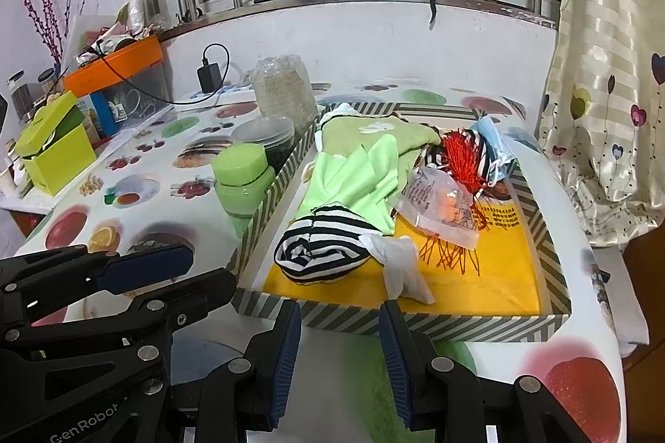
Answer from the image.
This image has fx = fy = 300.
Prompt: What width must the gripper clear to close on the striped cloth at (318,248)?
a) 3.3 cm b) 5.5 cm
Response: b)

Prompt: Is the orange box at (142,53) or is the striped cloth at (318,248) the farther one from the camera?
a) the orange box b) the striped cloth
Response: a)

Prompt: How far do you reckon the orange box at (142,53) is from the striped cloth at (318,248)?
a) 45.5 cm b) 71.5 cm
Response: b)

